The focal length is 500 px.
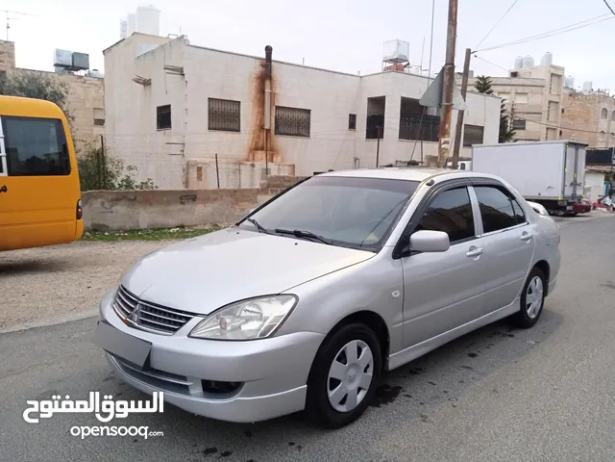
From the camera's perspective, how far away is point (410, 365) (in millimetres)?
4168

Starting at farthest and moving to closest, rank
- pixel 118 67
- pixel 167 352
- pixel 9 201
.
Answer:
pixel 118 67 > pixel 9 201 > pixel 167 352

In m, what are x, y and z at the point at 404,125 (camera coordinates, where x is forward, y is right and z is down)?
(23.94, 4.60, -5.02)

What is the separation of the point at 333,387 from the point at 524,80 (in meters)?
59.8

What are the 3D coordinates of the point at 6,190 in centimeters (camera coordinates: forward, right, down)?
(662, -397, -54)

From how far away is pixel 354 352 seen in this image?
3.14m

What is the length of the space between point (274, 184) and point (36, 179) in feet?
22.7

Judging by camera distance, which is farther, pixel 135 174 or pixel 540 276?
pixel 135 174

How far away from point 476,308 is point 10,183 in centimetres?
601

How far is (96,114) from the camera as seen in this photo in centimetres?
3484

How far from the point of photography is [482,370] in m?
4.14

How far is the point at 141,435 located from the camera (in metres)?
3.03

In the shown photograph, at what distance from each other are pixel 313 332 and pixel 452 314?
157 centimetres

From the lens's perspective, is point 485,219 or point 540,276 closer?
point 485,219

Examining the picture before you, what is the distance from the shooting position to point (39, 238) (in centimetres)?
698

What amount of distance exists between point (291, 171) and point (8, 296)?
48.6 ft

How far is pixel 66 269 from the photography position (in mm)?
7434

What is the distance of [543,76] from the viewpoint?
56.9 m

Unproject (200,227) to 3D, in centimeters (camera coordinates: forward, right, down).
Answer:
(1169, -249, -8)

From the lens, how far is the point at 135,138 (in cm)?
2283

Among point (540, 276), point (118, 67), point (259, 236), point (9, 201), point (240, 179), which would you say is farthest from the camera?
point (118, 67)

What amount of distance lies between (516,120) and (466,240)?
5596 centimetres

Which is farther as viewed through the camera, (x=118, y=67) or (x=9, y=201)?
(x=118, y=67)
